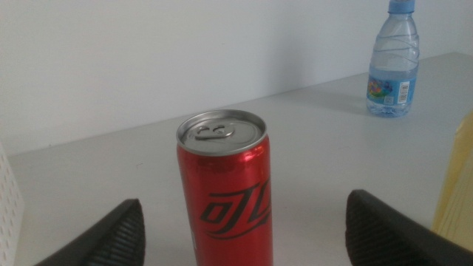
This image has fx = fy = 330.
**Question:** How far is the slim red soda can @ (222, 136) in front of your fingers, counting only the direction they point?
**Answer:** 7.9 centimetres

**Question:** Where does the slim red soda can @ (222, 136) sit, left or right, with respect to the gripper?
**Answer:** left

